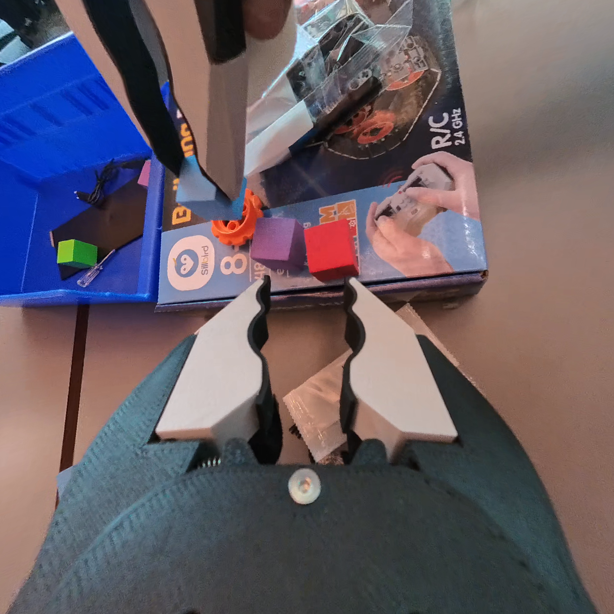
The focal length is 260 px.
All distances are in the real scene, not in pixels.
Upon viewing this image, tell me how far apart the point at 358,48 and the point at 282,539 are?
21.9 centimetres

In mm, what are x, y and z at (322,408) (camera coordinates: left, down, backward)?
(-12, 80, -201)

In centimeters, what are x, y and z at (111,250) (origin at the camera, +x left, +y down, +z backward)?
(22.7, -6.6, -29.9)

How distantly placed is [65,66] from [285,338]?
0.995 feet

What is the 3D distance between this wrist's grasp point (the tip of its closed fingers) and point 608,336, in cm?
19.0

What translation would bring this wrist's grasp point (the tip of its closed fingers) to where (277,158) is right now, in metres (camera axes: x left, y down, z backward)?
(0.019, -0.079, -0.012)

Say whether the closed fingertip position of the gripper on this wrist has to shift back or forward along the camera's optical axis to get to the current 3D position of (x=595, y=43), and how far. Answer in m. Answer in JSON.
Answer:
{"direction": "forward", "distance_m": 0.031}

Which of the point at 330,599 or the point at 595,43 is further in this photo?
the point at 595,43

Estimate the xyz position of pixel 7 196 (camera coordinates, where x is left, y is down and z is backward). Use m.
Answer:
(0.388, -0.143, -0.333)

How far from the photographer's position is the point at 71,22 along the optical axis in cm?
9.4

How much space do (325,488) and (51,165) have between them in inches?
19.56

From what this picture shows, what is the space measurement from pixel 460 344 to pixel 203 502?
0.616 feet

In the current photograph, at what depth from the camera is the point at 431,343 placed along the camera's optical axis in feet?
0.291

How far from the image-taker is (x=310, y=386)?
20.8 cm

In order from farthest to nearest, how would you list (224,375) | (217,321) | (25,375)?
1. (25,375)
2. (217,321)
3. (224,375)

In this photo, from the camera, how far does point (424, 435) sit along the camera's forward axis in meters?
0.062

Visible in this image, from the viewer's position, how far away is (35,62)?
222mm

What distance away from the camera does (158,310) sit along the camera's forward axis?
19.8 centimetres

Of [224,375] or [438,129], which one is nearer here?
[224,375]

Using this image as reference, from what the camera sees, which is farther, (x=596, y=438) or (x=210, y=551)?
(x=596, y=438)

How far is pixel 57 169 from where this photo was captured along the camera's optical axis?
1.127ft

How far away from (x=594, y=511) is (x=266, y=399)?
21.7 centimetres

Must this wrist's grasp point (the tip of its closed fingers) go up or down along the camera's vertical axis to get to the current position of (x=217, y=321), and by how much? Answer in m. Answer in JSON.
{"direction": "down", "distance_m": 0.021}

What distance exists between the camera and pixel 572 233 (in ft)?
0.565

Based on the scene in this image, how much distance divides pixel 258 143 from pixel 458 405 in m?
0.162

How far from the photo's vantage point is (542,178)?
0.596 ft

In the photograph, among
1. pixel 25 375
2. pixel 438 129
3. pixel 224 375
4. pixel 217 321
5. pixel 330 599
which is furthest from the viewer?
pixel 25 375
